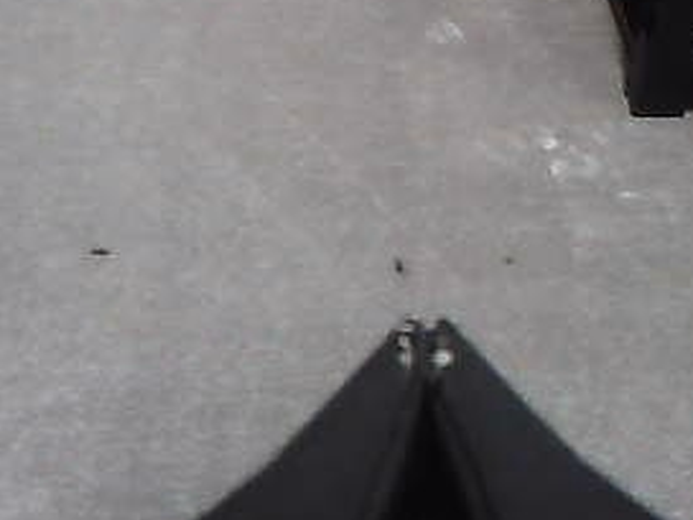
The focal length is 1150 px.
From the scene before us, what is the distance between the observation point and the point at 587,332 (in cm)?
27.3

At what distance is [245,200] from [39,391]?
0.073 metres

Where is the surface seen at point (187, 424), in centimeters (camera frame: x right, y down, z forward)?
(-3.3, 3.4, 24.8)

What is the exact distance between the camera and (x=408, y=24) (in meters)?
0.363

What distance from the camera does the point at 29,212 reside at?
0.952ft

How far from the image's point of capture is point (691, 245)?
0.297 metres

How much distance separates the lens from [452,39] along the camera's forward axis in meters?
0.359

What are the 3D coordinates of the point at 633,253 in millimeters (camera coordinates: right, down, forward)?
(73, -1, 294)

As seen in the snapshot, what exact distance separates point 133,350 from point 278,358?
3.2 cm

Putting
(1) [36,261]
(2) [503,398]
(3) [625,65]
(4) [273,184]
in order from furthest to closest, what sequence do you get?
(3) [625,65], (4) [273,184], (1) [36,261], (2) [503,398]

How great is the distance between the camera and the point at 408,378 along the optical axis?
0.115m

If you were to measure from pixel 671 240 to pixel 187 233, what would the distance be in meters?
0.124

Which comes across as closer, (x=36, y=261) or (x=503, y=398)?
(x=503, y=398)

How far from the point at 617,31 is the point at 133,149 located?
16.4 centimetres

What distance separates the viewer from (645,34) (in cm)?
32.6

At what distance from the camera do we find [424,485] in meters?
0.117

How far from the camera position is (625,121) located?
0.335 m

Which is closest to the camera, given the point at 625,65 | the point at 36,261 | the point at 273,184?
the point at 36,261

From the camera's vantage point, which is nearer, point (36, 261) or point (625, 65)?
point (36, 261)

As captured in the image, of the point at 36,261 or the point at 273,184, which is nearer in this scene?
the point at 36,261

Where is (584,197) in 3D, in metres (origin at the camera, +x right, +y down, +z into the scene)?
(0.064, -0.017, 0.309)

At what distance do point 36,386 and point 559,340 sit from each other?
11.6cm

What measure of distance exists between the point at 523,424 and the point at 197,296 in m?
0.176
